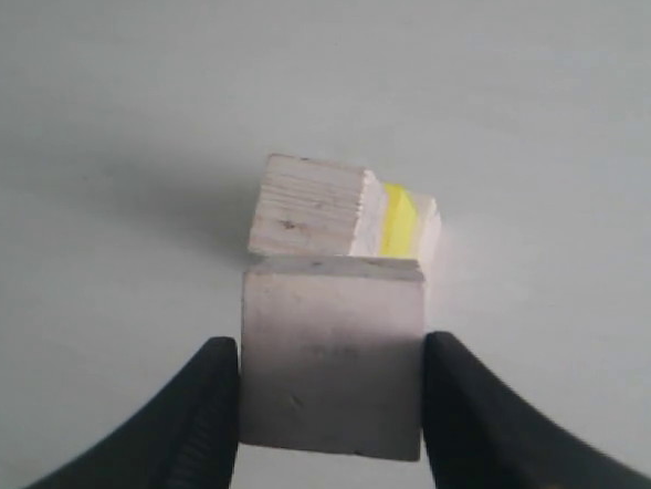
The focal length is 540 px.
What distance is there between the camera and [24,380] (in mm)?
492

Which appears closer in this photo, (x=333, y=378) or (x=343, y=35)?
(x=333, y=378)

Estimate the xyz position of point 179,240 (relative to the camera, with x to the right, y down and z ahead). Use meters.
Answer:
(-0.127, -0.003, 0.474)

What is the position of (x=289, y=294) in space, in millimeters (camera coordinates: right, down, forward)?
(-7, 10, 110)

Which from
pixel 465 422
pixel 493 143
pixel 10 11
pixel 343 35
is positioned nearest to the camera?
pixel 465 422

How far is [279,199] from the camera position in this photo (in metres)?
0.247

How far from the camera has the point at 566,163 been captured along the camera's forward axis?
15.65 inches

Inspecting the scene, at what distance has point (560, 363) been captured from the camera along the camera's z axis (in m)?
0.376

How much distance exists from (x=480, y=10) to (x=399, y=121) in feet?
0.361

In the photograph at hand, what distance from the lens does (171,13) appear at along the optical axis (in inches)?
20.44

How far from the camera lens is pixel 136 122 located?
50.8 cm

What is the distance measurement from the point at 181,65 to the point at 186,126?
0.203 feet

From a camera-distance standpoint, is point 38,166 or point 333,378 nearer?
point 333,378

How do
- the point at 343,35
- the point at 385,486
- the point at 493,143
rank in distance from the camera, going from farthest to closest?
1. the point at 343,35
2. the point at 493,143
3. the point at 385,486

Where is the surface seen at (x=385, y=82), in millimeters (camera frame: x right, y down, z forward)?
(49, -134, 447)

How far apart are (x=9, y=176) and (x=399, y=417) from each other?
56.3cm

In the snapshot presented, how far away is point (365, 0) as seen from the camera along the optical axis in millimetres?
466

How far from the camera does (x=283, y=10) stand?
19.16 inches

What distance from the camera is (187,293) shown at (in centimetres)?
46.3

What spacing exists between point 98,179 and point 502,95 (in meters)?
0.363

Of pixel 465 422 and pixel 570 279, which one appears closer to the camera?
pixel 465 422

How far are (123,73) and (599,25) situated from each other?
0.417 meters

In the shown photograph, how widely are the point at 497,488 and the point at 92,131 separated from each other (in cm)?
52.9
